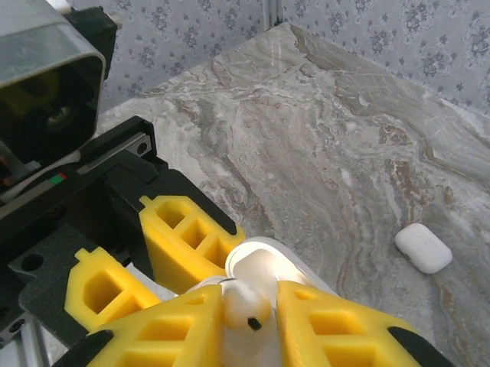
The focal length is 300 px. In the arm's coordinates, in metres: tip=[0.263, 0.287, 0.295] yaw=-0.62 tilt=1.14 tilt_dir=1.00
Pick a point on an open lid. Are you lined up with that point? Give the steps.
Open lid: pixel (268, 256)
Where the gripper would land if it went straight down: (249, 296)
Gap right in the picture ~ 0.007 m
Gap up in the picture ~ 0.011 m
Picture right, in the arm's axes = (cos(yaw), sin(yaw)) = (cos(-0.62), sin(-0.62)) = (0.814, -0.581)
Picture up, in the arm's axes = (-sin(yaw), cos(yaw)) = (0.581, 0.814)
Move = gap right * picture right + gap up * picture up = 0.007 * (0.814, -0.581) + 0.011 * (0.581, 0.814) = (0.012, 0.005) m
Target = tip + move = (0.263, 0.287) + (0.012, 0.005) = (0.275, 0.292) m
Length of the move = sqrt(0.012**2 + 0.005**2) = 0.013 m
Lined up (within 0.02 m)? 0.013 < 0.02, so yes
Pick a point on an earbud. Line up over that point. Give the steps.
Earbud: pixel (249, 305)
Where the gripper would land if it went straight down: (249, 296)
Gap right in the picture ~ 0.001 m
Gap up in the picture ~ -0.004 m
Picture right, in the arm's axes = (cos(yaw), sin(yaw)) = (cos(-0.62), sin(-0.62)) = (0.814, -0.581)
Picture up, in the arm's axes = (-sin(yaw), cos(yaw)) = (0.581, 0.814)
Move = gap right * picture right + gap up * picture up = 0.001 * (0.814, -0.581) + (-0.004) * (0.581, 0.814) = (-0.002, -0.004) m
Target = tip + move = (0.263, 0.287) + (-0.002, -0.004) = (0.261, 0.283) m
Length of the move = sqrt((-0.002)**2 + (-0.004)**2) = 0.004 m
Lined up already (within 0.02 m)? 0.004 < 0.02, so yes
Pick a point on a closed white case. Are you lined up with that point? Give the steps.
Closed white case: pixel (423, 248)
Where the gripper would land if it went straight down: (249, 296)
Gap right in the picture ~ 0.182 m
Gap up in the picture ~ 0.131 m
Picture right, in the arm's axes = (cos(yaw), sin(yaw)) = (cos(-0.62), sin(-0.62)) = (0.814, -0.581)
Picture up, in the arm's axes = (-sin(yaw), cos(yaw)) = (0.581, 0.814)
Move = gap right * picture right + gap up * picture up = 0.182 * (0.814, -0.581) + 0.131 * (0.581, 0.814) = (0.224, 0.001) m
Target = tip + move = (0.263, 0.287) + (0.224, 0.001) = (0.487, 0.288) m
Length of the move = sqrt(0.224**2 + 0.001**2) = 0.224 m
Lined up (within 0.02 m)? 0.224 >= 0.02, so no
